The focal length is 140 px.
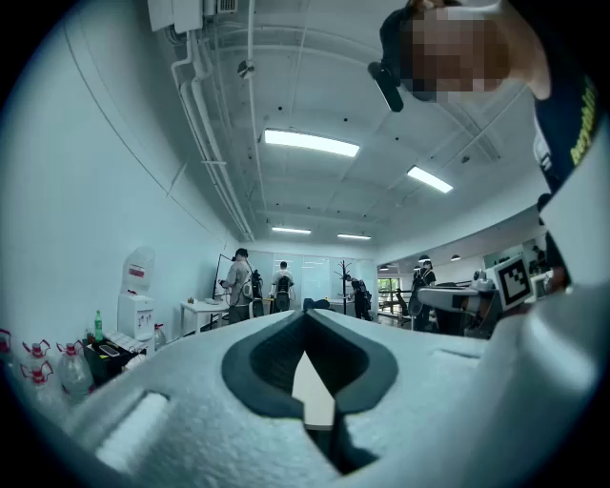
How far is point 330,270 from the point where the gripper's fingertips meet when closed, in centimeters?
568.6

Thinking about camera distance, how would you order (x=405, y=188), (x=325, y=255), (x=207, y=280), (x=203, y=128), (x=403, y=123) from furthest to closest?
(x=325, y=255), (x=405, y=188), (x=207, y=280), (x=403, y=123), (x=203, y=128)

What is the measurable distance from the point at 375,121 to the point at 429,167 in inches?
74.64

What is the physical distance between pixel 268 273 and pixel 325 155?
424.1 cm

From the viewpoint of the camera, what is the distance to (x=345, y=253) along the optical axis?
592.6 centimetres

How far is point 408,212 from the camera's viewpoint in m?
4.566

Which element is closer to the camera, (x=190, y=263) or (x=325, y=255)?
(x=190, y=263)

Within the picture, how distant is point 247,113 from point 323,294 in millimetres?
5627

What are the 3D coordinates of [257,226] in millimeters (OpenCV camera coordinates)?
(-1910, -619, 5594)

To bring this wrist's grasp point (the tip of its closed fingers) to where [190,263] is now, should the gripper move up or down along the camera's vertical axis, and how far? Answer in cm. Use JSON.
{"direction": "down", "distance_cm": 33.7}

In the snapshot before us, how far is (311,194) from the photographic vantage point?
4.231 m

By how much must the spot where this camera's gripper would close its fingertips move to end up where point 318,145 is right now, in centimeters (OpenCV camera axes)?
(16.1, -126.8, 149.8)

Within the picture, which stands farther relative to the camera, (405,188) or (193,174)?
(405,188)

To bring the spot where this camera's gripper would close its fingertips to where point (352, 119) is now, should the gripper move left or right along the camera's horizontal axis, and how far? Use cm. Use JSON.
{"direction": "right", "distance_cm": 77.7}

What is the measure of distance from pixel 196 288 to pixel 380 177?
4922mm

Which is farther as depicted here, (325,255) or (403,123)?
(325,255)

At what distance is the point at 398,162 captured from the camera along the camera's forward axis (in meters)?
2.696

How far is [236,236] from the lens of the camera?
186.79 inches

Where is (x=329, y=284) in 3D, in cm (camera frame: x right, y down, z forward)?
(92.8, 166.5, 541.3)

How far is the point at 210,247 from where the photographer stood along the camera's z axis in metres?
2.914

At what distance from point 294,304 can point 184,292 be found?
146.72 inches

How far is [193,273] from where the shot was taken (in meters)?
2.281

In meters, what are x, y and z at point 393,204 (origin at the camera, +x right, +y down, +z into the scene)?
(2.970, -1.266, 4.355)

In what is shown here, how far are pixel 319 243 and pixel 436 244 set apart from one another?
4116mm

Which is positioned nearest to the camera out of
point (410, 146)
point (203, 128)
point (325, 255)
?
point (203, 128)

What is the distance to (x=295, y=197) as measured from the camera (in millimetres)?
4387

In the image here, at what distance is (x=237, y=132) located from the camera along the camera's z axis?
2222 millimetres
